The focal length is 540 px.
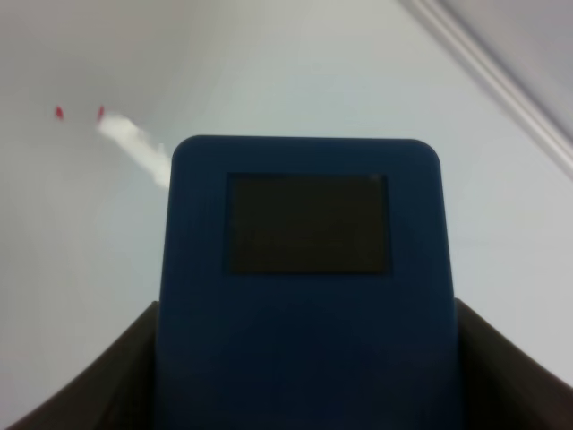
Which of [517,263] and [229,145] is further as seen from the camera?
[517,263]

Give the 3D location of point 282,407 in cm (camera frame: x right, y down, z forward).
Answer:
(0.0, 3.2, 9.1)

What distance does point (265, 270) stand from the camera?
97 millimetres

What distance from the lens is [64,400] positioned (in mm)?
78

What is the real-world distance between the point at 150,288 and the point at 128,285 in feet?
0.037

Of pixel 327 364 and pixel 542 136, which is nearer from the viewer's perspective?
pixel 327 364

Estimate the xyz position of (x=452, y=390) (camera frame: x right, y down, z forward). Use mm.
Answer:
(29, 30, 94)

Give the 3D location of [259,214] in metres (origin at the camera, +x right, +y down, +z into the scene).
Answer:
(-0.005, -0.001, 0.100)

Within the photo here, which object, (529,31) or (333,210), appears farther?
(529,31)

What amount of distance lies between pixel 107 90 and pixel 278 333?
227 mm

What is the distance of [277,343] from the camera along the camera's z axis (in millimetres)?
93

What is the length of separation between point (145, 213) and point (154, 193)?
0.45 inches

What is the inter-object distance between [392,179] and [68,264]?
0.217m

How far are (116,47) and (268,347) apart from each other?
0.238 m

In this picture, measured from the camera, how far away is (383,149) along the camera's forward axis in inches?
4.08

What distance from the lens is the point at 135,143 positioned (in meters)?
0.284

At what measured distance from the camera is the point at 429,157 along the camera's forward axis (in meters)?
0.104

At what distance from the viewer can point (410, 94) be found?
31.9 cm

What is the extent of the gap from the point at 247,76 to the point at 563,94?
0.628ft

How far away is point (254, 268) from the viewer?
0.318 ft

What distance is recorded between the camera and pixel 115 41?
0.286 meters
